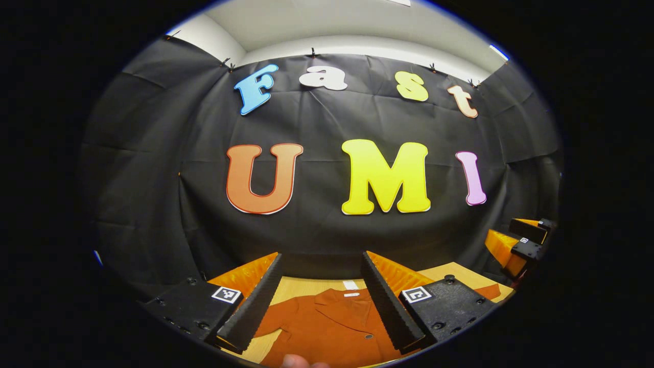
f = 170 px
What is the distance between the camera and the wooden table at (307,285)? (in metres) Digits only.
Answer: 0.545
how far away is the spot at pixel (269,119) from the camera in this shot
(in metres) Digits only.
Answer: 0.589
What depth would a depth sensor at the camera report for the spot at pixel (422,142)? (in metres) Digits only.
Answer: 0.572
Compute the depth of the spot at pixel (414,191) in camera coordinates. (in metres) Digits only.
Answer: 0.546
